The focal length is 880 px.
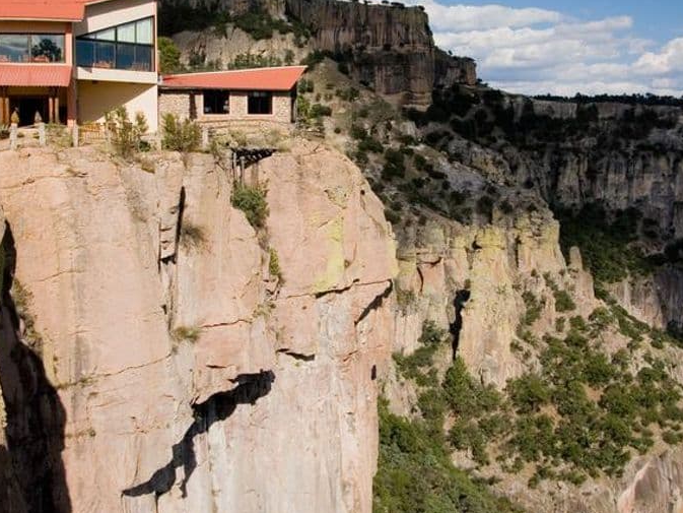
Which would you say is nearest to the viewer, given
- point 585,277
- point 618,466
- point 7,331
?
point 7,331

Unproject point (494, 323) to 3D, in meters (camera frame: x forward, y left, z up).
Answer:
(55.91, -9.67, -4.19)

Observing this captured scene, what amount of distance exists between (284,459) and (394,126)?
4672cm

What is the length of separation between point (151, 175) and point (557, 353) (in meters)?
43.4

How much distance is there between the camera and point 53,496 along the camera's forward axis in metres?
18.0

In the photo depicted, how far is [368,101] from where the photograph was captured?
3012 inches

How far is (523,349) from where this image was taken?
57428 millimetres

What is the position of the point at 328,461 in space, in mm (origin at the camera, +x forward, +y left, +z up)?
(28472, 422, -6515)

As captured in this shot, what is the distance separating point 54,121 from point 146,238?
6.67 m

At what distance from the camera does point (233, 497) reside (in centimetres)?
2552

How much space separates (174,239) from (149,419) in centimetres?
432

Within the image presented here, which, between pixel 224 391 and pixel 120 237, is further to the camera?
pixel 224 391

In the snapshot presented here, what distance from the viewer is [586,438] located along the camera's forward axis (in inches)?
2105

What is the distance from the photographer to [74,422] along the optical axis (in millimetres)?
18238

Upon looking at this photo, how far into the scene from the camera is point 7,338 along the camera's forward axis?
1616 centimetres

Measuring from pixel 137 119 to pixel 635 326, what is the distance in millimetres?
54851

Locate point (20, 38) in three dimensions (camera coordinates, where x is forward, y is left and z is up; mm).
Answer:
(23088, 8534, 5806)

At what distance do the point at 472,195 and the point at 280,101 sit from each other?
35751 mm

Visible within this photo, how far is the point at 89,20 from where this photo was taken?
24272 millimetres

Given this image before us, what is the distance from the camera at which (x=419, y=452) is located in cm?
4521

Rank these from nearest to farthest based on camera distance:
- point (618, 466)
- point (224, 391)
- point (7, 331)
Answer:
point (7, 331), point (224, 391), point (618, 466)

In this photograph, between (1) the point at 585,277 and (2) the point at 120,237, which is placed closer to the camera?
(2) the point at 120,237
